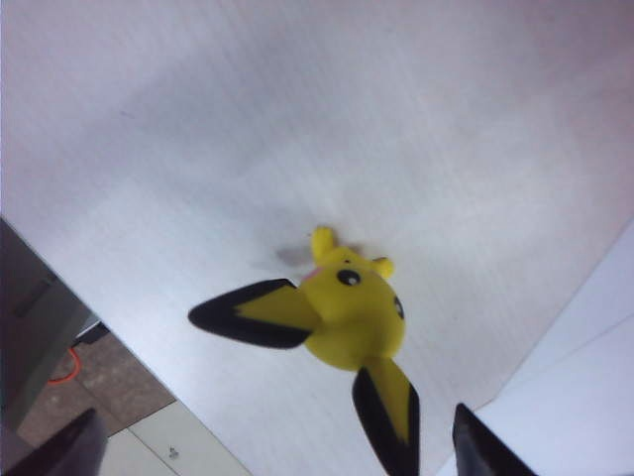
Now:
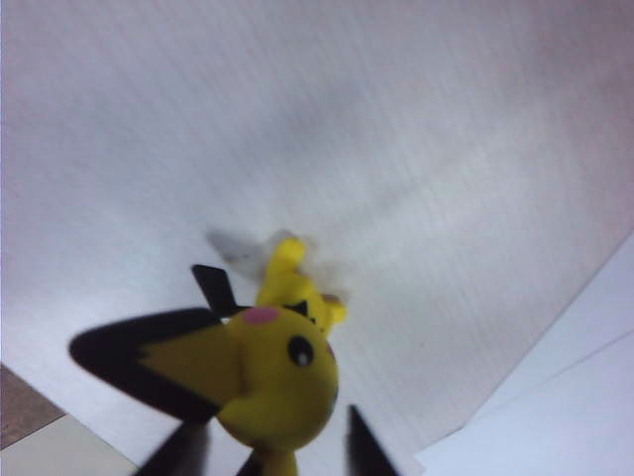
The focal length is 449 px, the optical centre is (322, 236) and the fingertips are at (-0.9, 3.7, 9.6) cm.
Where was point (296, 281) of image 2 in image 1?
[339, 253]
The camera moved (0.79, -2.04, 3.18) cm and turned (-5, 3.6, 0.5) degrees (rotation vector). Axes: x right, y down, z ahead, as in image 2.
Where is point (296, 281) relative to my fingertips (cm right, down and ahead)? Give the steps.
In image 1: (339, 253)
Lens distortion: small
Corrected for the turn = (339, 253) rotated by (5, -3.6, -0.5) degrees = (311, 214)
Disparity in y = 214 - 281 = -67 px
Pixels from centre = 214 - 236 = -22 px
Depth = (focal length × move down - pixels from centre × move ahead) / disparity = (449 × (-2.04) - (-22) × 3.18) / (-67) = (-915.96 - (-69.96)) / (-67) = -846 / (-67) = 12.6 cm
Right of the camera = (x - centre x) × depth / focal length = (296 - 322) × 12.6 / 449 = -0.7 cm
Down from the camera = (y - centre y) × depth / focal length = (281 - 236) × 12.6 / 449 = 1.3 cm
From the fingertips = (right, down, depth) - fingertips = (-0.7, 1.3, 12.6) - (-0.9, 3.7, 9.6) = (0.2, -2.4, 3.0) cm
Would the fingertips close on that exact spot? no
